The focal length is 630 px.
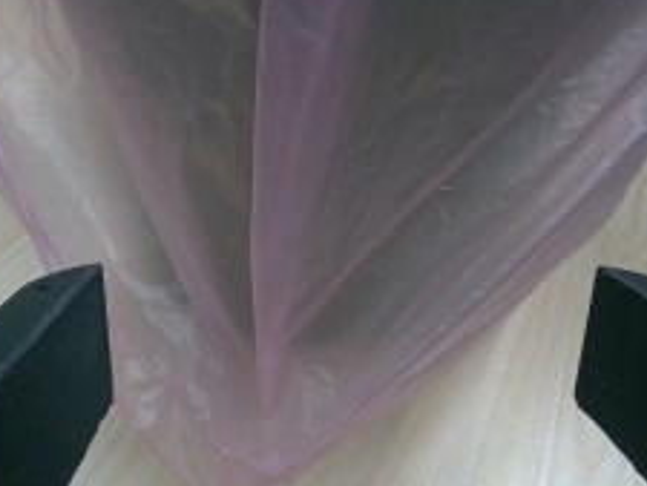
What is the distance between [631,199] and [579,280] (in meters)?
0.07

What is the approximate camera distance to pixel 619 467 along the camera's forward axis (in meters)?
0.23

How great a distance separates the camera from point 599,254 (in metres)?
0.30

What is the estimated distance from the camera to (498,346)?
0.26 metres

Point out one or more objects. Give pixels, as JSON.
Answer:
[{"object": "pink bag", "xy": [329, 156]}]

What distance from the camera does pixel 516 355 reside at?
0.845ft

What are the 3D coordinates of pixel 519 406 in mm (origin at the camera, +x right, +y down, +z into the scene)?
(74, 63, 240)

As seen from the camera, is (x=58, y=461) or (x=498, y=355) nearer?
(x=58, y=461)

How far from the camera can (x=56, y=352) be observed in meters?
0.08

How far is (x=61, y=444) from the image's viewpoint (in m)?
0.08

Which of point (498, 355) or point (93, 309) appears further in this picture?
point (498, 355)

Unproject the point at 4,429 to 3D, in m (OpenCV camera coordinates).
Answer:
(-0.036, 0.021, 0.067)

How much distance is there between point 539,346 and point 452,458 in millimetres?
68

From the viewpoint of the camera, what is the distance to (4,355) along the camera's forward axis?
0.233ft

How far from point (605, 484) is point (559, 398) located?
1.37 inches

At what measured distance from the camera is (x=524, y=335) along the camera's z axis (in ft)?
0.87
